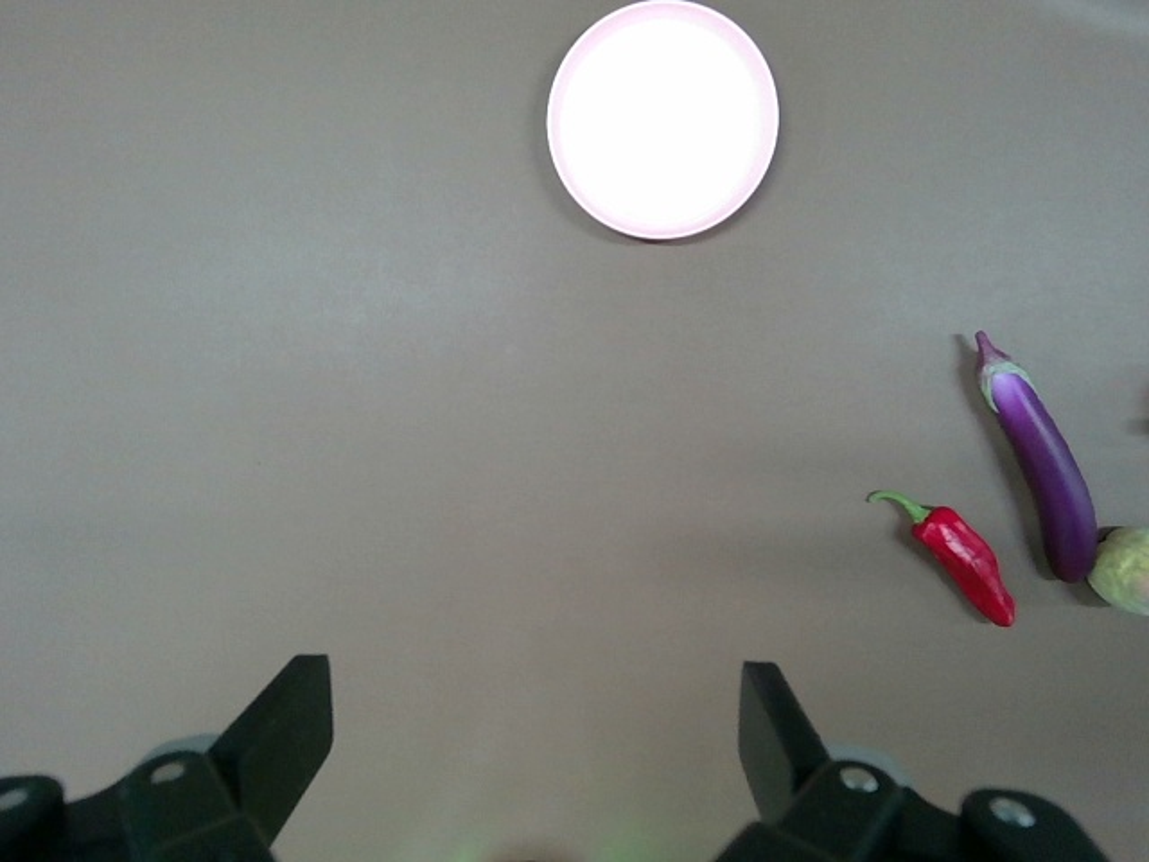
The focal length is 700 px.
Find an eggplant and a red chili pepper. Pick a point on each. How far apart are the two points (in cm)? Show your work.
Eggplant: pixel (1054, 480), depth ≈ 62.2 cm
Red chili pepper: pixel (952, 539), depth ≈ 62.7 cm
Difference in the image plane ≈ 10.5 cm
Depth difference = 62.7 − 62.2 = 0.5 cm
Distance = √(difference in the image plane² + depth difference²) = √(10.5² + 0.5²) = 10.5 cm
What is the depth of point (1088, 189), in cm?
61.4
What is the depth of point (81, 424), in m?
0.679
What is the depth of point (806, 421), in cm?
65.1
